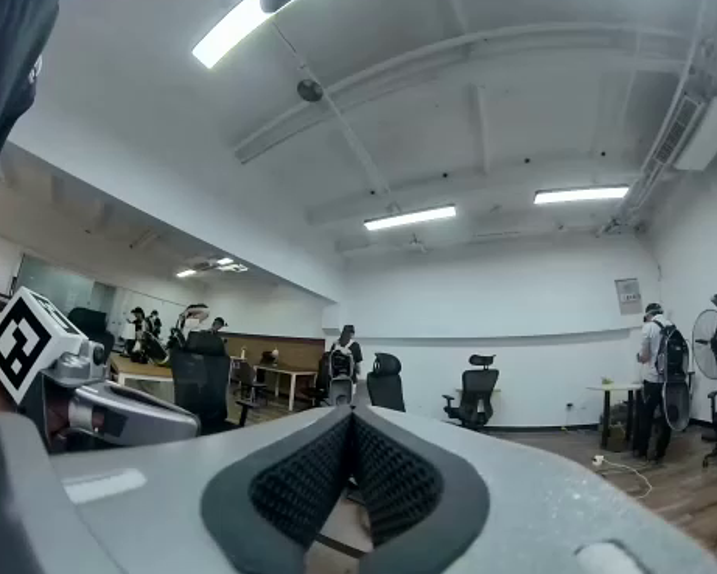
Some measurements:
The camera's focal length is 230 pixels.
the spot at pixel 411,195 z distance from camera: 3.1 m
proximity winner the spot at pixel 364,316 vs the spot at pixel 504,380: The spot at pixel 504,380
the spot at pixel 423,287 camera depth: 4.0 m
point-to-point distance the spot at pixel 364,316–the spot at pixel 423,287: 1.2 m
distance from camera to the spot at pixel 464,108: 1.9 m
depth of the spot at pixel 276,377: 4.9 m
